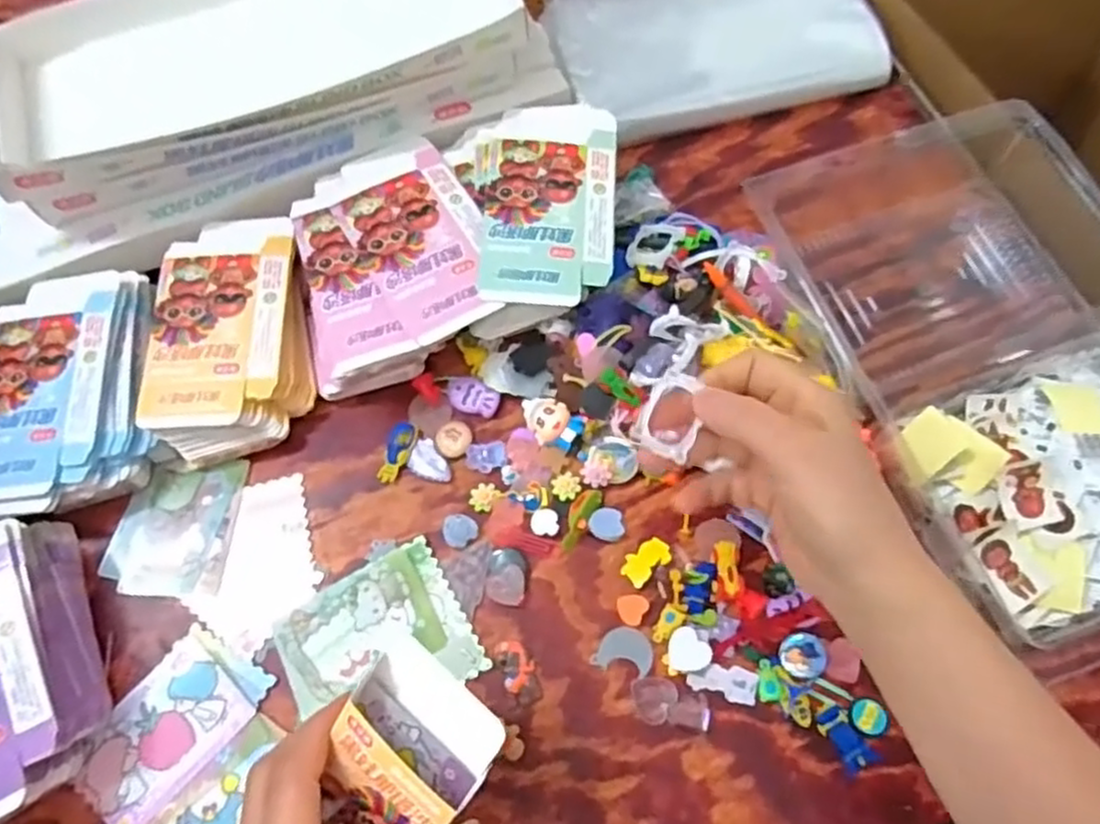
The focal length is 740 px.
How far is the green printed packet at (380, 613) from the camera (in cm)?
42.0
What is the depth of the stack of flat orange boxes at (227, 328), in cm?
48.5
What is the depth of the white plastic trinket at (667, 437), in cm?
37.1
